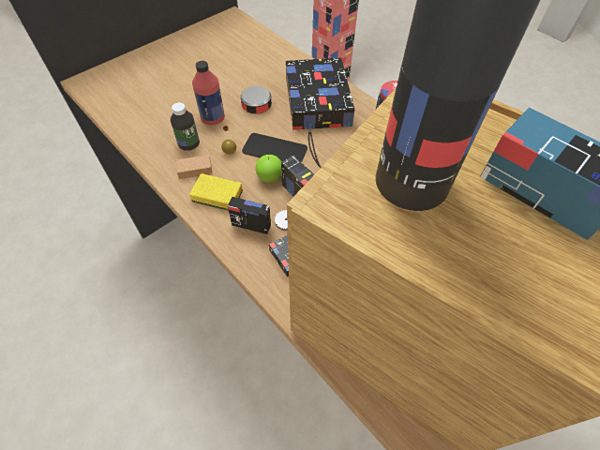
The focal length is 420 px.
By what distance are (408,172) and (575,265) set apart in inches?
7.95

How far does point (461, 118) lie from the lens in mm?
368

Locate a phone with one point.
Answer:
(273, 146)

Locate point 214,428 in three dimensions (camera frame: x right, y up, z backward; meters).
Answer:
(-0.304, -0.722, -1.487)

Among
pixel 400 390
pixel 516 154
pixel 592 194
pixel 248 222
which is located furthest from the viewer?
pixel 248 222

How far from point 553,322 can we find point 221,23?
4.502 feet

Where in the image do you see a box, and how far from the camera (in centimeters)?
[193, 167], 101.9 centimeters

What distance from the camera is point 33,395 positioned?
154.6 centimetres

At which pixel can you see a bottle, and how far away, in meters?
[207, 95], 1.058 meters

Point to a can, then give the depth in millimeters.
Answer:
[256, 99], 1146 millimeters

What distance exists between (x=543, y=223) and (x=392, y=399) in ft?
1.336

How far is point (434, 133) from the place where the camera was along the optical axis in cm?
38.4

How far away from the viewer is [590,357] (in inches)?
15.22

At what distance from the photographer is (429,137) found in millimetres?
390

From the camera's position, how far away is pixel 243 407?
152.8cm

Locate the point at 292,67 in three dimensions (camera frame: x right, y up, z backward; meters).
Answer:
(-0.023, 0.444, -1.187)

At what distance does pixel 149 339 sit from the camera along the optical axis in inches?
65.63

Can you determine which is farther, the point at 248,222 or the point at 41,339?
the point at 41,339

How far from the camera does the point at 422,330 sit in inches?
19.11

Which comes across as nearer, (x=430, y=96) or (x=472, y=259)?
(x=430, y=96)

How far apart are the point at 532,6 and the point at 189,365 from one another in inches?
62.94
